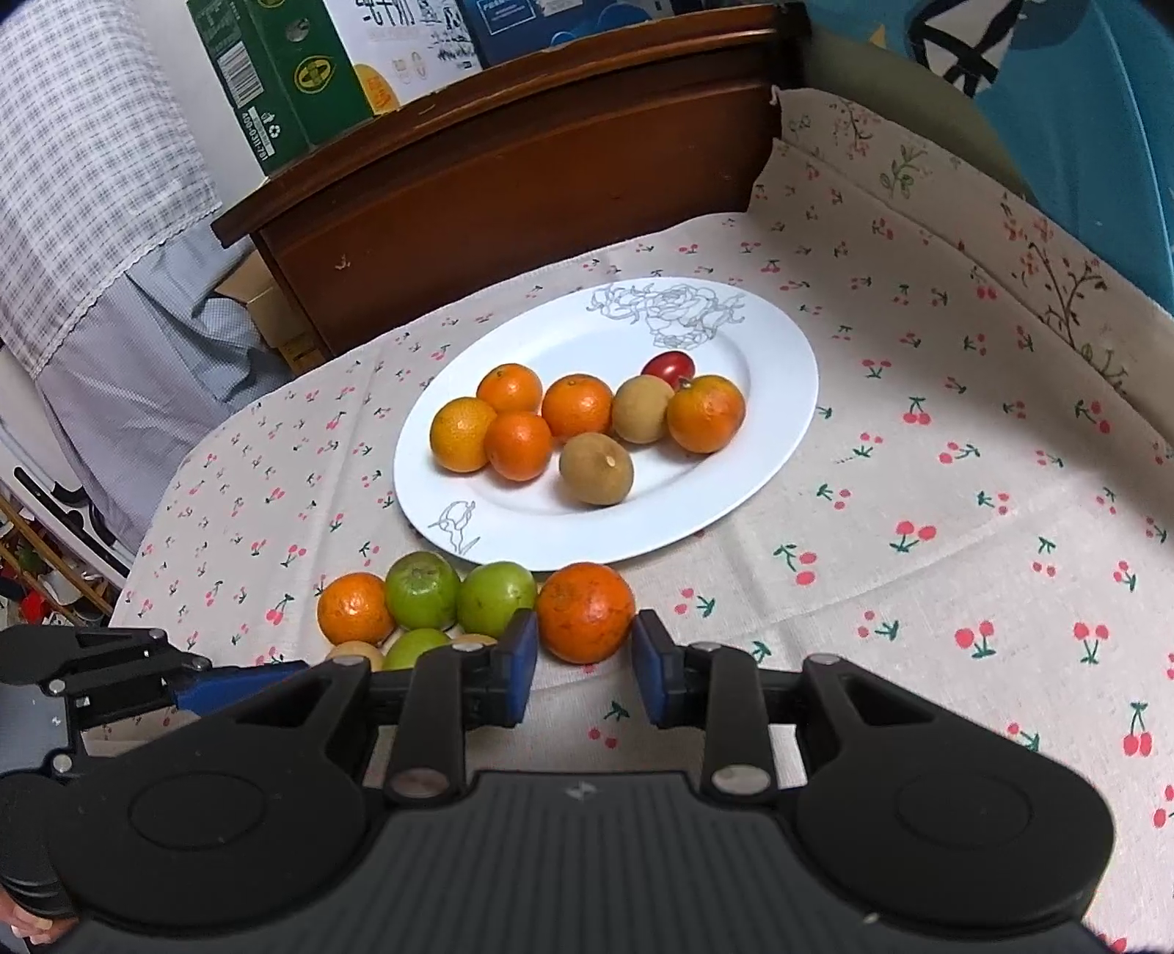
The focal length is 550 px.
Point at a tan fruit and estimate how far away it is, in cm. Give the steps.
Location: (642, 398)
Edges: (633, 442), (648, 375)
Apparent size = √((648 - 633)² + (442 - 375)²) = 69 px
Real size ≈ 2.9 cm
Depth = focal length · real size / apparent size = 550 · 2.9 / 69 = 23.1 cm
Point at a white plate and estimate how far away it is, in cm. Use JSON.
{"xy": [605, 332], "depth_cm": 29.9}
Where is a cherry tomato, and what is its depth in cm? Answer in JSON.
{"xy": [674, 365], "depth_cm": 23.2}
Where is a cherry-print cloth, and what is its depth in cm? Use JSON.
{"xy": [968, 521], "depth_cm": 15.3}
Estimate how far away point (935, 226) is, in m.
0.20
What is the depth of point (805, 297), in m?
0.28
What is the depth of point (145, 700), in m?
0.14
